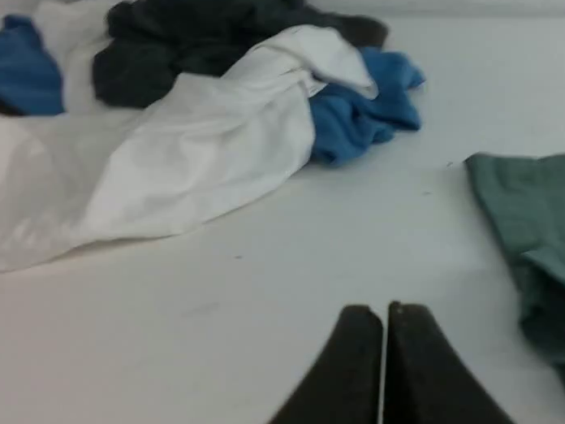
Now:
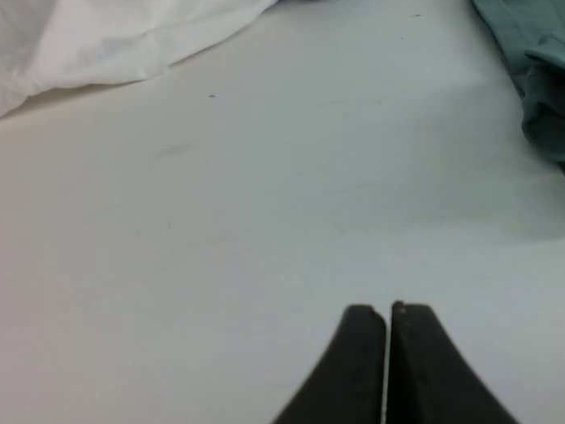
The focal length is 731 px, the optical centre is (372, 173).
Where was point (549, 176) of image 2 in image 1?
[543, 372]
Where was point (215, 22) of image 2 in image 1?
[246, 186]
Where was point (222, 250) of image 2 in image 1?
[242, 421]
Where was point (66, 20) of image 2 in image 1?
[116, 180]
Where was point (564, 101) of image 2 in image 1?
[556, 303]
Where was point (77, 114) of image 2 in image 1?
[115, 267]
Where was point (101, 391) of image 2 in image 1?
out of view
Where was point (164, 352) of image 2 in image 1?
out of view
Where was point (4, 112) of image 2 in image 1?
[49, 259]
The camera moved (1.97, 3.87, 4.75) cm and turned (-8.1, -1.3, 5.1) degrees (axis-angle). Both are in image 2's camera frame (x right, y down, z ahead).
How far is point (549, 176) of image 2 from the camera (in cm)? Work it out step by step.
Same point in image 1: (543, 372)
Lens distortion: small
Corrected for the turn = (543, 372) rotated by (8.1, 1.3, -5.1) degrees = (568, 249)
Shift in y = 249 - 176 = 73 px
Pixels from centre = 249 - 173 = 76 px
Depth = (focal length * move down - pixels from centre * move ahead) / shift = (731 * 3.87 - 76 * 4.75) / 73 = (2828.97 - 361) / 73 = 2467.97 / 73 = 33.8 cm
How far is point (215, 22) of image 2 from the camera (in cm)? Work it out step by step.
Same point in image 1: (246, 186)
Lens distortion: small
Corrected for the turn = (246, 186) rotated by (8.1, 1.3, -5.1) degrees = (259, 93)
Shift in y = 93 - 22 = 71 px
Pixels from centre = 93 - 173 = -80 px
Depth = (focal length * move down - pixels from centre * move ahead) / shift = (731 * 3.87 - (-80) * 4.75) / 71 = (2828.97 - (-380)) / 71 = 3208.97 / 71 = 45.2 cm
